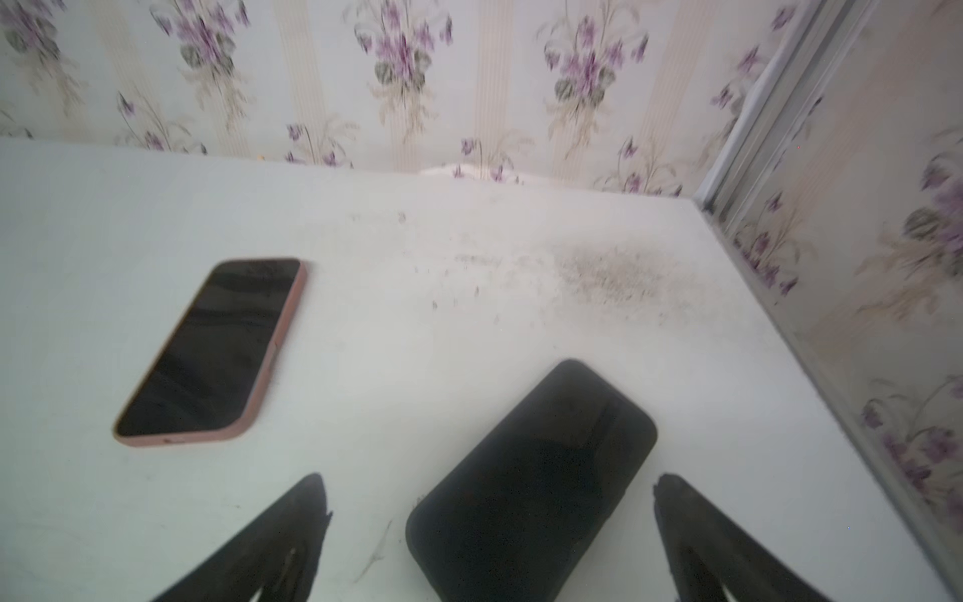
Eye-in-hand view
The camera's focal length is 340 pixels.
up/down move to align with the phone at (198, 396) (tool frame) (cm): 5.6 down
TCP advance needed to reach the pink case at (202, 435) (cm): 8.0
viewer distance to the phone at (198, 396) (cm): 21.0
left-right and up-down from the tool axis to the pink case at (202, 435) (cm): 16.7 to the left, 6.8 down
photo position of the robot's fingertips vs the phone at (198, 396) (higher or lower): lower
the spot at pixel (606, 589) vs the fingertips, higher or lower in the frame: lower
